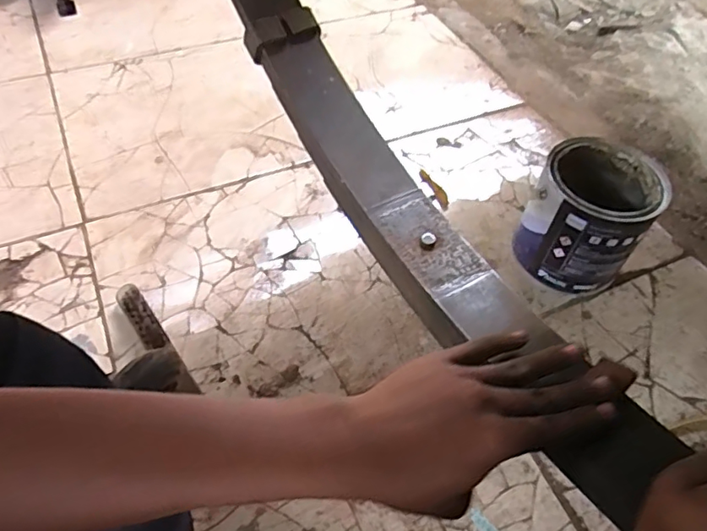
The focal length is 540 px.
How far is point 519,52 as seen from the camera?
1068 mm

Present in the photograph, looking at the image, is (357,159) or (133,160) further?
(133,160)

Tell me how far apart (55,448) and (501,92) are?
0.93 meters

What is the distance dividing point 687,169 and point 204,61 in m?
0.86

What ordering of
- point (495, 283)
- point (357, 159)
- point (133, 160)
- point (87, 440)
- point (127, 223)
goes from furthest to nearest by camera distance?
1. point (133, 160)
2. point (127, 223)
3. point (357, 159)
4. point (495, 283)
5. point (87, 440)

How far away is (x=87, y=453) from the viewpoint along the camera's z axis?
0.895 feet

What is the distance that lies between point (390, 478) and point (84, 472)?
16.4cm

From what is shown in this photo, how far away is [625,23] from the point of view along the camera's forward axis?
3.774 ft

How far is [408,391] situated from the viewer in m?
0.34

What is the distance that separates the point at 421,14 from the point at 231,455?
106.4cm

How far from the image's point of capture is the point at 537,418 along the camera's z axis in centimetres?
33.8

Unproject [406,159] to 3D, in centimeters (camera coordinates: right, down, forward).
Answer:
(8.6, -17.2, 87.4)

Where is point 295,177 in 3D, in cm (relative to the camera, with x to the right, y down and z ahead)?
(-9.1, -13.7, 84.2)

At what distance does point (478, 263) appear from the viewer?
450 mm

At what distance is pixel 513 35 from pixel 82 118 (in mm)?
839

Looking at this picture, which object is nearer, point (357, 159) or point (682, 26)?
point (357, 159)

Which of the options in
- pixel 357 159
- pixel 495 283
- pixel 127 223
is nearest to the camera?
pixel 495 283

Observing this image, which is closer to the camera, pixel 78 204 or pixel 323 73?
pixel 323 73

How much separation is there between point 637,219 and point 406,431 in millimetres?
439

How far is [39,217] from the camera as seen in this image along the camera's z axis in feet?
2.47

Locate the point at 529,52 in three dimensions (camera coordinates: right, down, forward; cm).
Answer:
(35.0, -42.3, 107.3)

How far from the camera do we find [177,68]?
39.10 inches

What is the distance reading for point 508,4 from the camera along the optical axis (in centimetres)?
118.8
